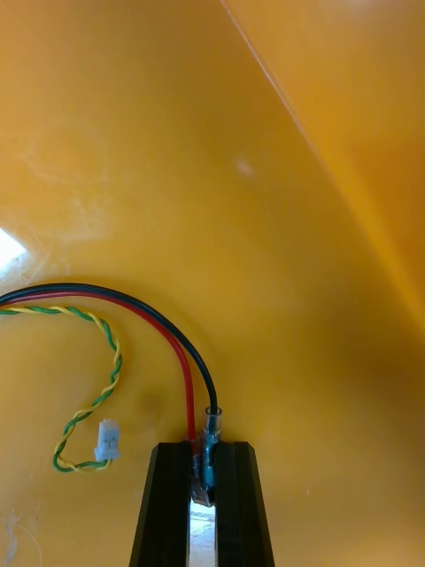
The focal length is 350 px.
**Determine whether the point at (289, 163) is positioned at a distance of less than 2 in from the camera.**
no

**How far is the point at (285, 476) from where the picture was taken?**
4.0 in

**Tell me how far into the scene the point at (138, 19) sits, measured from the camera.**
3.0 in

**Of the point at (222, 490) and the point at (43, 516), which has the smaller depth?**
the point at (222, 490)

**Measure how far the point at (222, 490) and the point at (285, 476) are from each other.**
1.1 in

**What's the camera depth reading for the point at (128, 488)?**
4.1 in

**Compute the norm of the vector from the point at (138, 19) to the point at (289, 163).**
1.8 in

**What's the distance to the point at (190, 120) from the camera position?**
3.1 in

